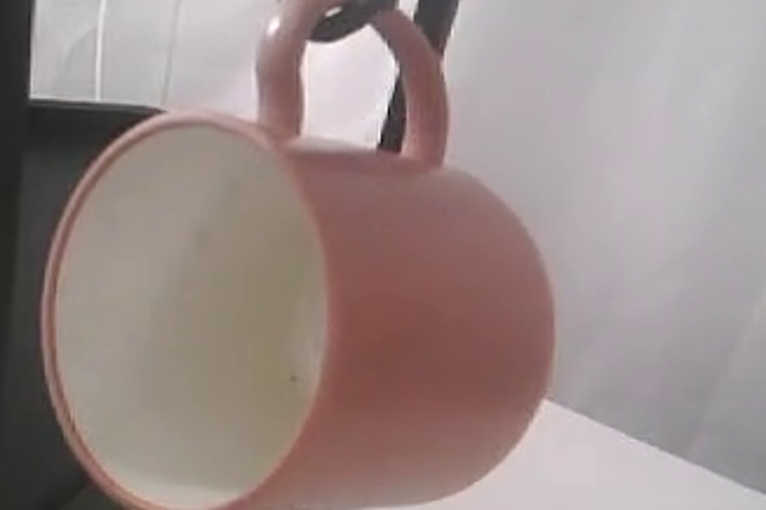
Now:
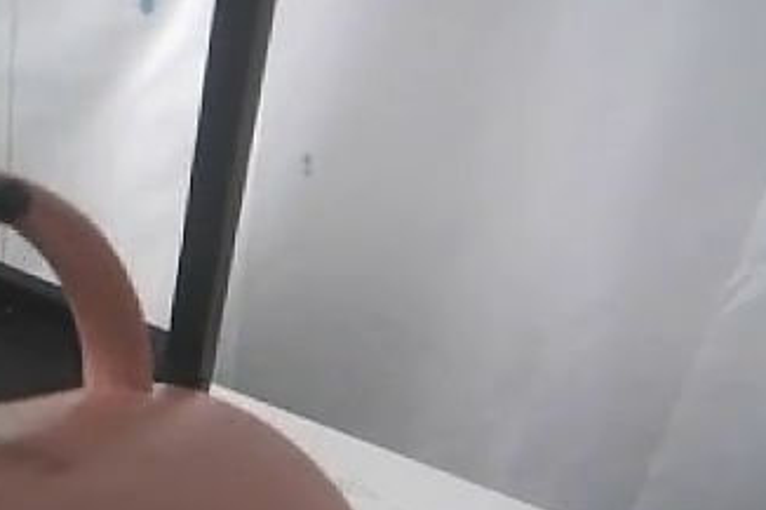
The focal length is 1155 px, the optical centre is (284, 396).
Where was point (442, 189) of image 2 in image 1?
[544, 150]
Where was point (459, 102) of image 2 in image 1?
[566, 74]
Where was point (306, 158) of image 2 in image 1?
hidden
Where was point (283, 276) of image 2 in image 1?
hidden
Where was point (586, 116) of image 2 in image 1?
[675, 91]
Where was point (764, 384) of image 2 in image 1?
out of view
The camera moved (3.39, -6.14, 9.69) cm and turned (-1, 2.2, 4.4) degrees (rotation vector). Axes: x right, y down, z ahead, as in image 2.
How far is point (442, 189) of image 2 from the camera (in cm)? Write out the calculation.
Match in image 1: (544, 150)
Lens distortion: small
Corrected for the turn = (544, 150) rotated by (1, -2.2, -4.4) degrees = (478, 113)
Parallax in y = 113 - 189 = -76 px
Pixels from centre = 113 - 396 = -283 px
Depth = (focal length * move down - pixels from centre * move ahead) / parallax = (1155 * (-6.14) - (-283) * 9.69) / (-76) = (-7091.7 - (-2742.27)) / (-76) = -4349.43 / (-76) = 57.2 cm
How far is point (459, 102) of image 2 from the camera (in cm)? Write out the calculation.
Match in image 1: (566, 74)
Lens distortion: small
Corrected for the turn = (566, 74) rotated by (1, -2.2, -4.4) degrees = (495, 36)
Parallax in y = 36 - 102 = -66 px
Pixels from centre = 36 - 396 = -360 px
Depth = (focal length * move down - pixels from centre * move ahead) / parallax = (1155 * (-6.14) - (-360) * 9.69) / (-66) = (-7091.7 - (-3488.4)) / (-66) = -3603.3 / (-66) = 54.6 cm
